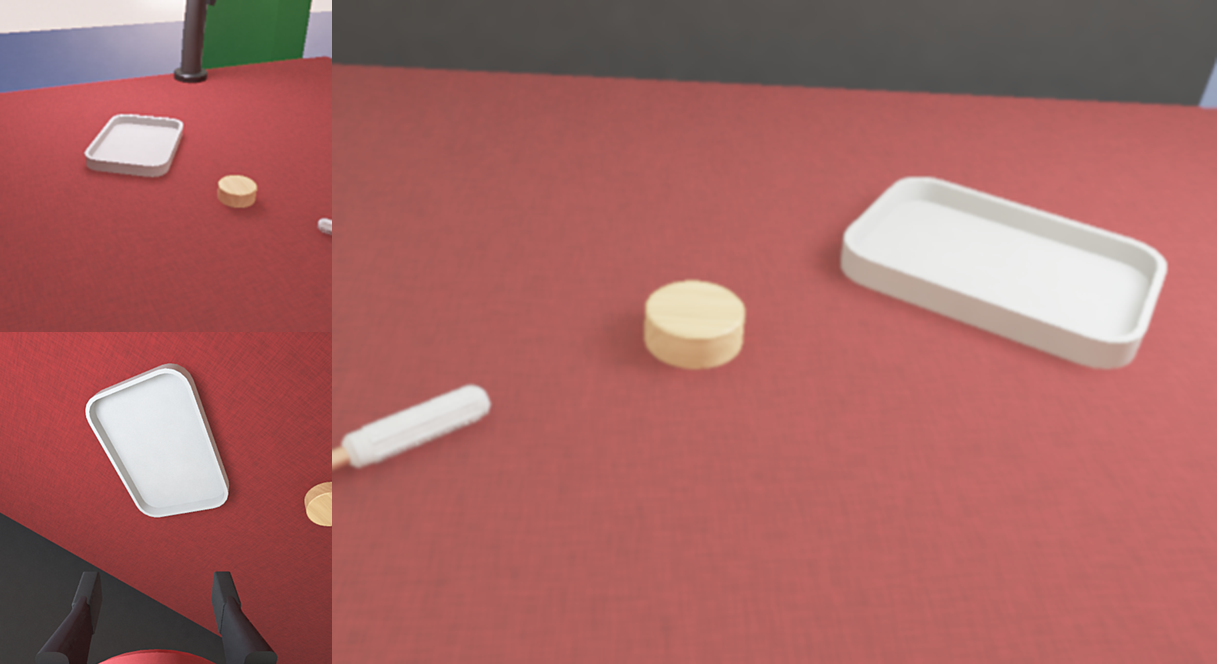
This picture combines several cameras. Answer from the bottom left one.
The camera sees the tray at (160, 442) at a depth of 39 centimetres.
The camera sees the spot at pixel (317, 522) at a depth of 39 centimetres.
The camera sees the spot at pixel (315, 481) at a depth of 38 centimetres.
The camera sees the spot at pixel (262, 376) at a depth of 32 centimetres.
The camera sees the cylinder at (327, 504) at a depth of 37 centimetres.
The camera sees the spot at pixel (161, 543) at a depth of 52 centimetres.
